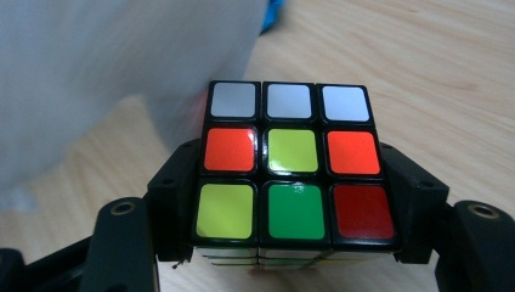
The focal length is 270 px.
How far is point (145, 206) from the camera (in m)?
0.066
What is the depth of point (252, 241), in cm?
7.1
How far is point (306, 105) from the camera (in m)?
0.094
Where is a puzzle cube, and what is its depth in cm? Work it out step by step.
Position in the image: (292, 167)
Endpoints: (199, 175), (384, 175)
Size in pixels = 384 - 199 = 185 px
True size ≈ 5.6 cm
Distance = focal length * true size / size in pixels = 270 * 5.6 / 185 = 8.2 cm
